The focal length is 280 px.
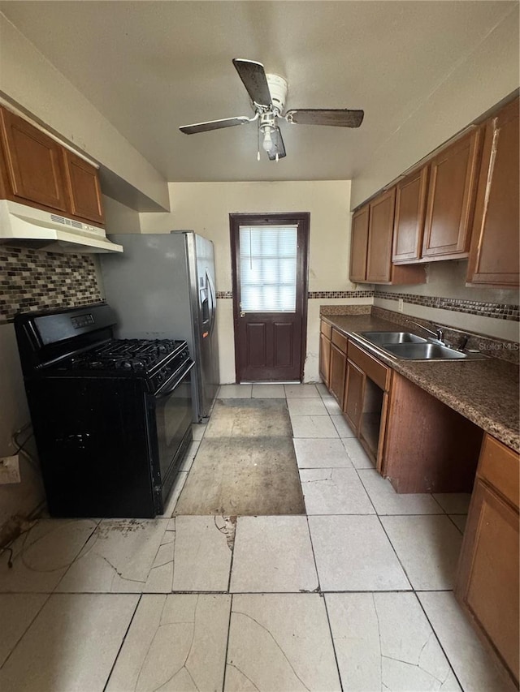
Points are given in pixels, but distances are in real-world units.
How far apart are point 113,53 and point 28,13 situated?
33 centimetres

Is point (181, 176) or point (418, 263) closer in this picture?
point (418, 263)

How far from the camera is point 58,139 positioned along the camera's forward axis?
151 centimetres

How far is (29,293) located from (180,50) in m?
1.55

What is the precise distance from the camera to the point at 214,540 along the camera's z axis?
59.4 inches

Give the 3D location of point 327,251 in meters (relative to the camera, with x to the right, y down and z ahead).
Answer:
(0.83, -1.16, 3.37)

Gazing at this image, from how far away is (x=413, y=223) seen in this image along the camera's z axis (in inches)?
78.4

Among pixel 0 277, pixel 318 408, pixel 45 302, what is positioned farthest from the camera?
pixel 318 408

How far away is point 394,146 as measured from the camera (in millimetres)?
2152

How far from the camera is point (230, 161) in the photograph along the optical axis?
2617 millimetres

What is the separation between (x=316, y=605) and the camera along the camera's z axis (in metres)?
1.20

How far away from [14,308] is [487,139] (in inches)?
103

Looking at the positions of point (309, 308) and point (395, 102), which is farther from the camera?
point (309, 308)

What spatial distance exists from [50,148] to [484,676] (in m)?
2.98

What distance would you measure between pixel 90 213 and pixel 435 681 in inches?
109

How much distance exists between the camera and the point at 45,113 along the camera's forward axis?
1.39 meters

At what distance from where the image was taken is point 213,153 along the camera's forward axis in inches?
96.3

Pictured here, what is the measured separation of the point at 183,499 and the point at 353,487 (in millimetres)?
1136

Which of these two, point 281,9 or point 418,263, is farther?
point 418,263

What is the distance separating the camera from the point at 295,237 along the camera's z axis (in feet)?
11.0

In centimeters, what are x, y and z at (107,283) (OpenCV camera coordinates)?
(-132, -54, 238)

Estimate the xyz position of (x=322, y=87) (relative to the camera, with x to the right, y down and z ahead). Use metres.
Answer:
(0.37, -1.53, 1.63)

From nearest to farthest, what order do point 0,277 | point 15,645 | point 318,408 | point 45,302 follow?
point 15,645, point 0,277, point 45,302, point 318,408
